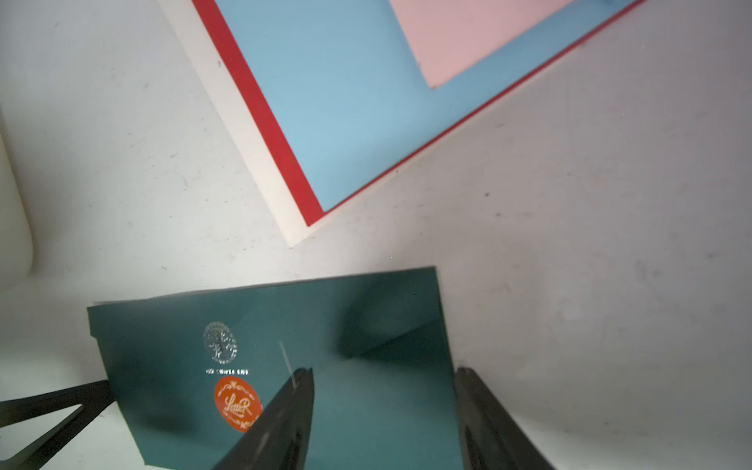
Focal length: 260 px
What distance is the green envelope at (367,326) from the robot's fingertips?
Estimated at 2.0 cm.

